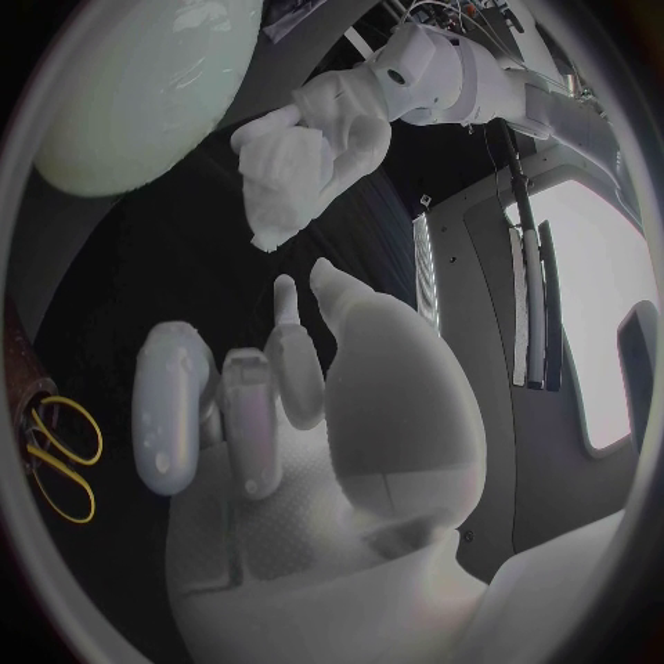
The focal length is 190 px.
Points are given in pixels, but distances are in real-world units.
What's the length of the vector from pixel column 353, row 237 to pixel column 345, row 235? A rough figure will do.
0.1 m
What's the length of the vector from pixel column 412, row 263 to pixel column 459, row 213?
Options: 0.9 m | 1.9 m
0.9 m
What's the length of the vector from pixel column 392, row 215 to pixel column 396, row 143?
Options: 2.6 m | 1.6 m | 4.3 m | 1.0 m
1.0 m
Depth to pixel column 396, row 143, please.
Options: 6.9 m | 3.7 m | 13.1 m | 1.9 m
1.9 m
please estimate depth for pixel column 353, row 237
Options: 1.2 m | 0.7 m | 2.0 m
1.2 m
At what distance from the camera does pixel column 392, row 215 appear?
Options: 1.1 m | 1.9 m
1.9 m
Pixel column 459, row 213 vs pixel column 469, row 244: is the first one nearer the camera?
Options: No | Yes
No
Which is nearest the camera out of pixel column 412, row 263 and pixel column 345, row 235?
Options: pixel column 412, row 263 | pixel column 345, row 235
pixel column 345, row 235
